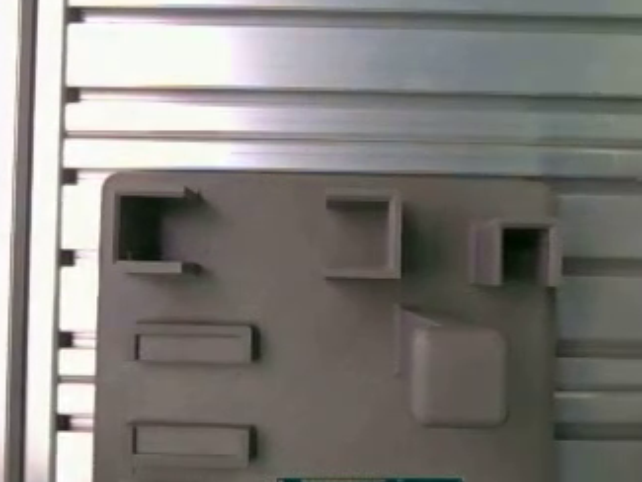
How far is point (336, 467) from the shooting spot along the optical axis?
37.0 centimetres

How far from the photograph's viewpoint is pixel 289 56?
1.265 feet

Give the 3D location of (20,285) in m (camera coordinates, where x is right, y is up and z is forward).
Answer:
(-0.148, -0.022, 0.386)

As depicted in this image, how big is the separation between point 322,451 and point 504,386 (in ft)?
0.52

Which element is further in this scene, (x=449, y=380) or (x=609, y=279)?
(x=609, y=279)

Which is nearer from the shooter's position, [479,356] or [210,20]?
[479,356]

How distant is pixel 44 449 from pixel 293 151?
0.620 feet

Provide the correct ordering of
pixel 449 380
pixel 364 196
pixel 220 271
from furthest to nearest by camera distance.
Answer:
1. pixel 220 271
2. pixel 364 196
3. pixel 449 380

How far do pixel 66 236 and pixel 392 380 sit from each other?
0.569ft

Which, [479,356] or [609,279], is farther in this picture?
[609,279]

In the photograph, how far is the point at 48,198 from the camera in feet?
1.26

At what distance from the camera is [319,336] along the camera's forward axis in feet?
1.23

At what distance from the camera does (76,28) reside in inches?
15.23

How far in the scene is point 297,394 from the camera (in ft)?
1.22

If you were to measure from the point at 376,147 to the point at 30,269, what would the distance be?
0.589 ft

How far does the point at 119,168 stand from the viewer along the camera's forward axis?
387 mm

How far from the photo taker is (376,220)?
373 mm

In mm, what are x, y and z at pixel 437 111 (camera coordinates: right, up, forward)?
(57, 63, 384)

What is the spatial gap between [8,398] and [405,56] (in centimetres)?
25.6

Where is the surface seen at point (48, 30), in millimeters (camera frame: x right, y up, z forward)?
(-135, 104, 386)

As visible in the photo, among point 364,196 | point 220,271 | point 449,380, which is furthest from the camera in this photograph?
point 220,271

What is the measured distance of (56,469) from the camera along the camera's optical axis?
0.38 meters

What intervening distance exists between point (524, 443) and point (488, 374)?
158mm
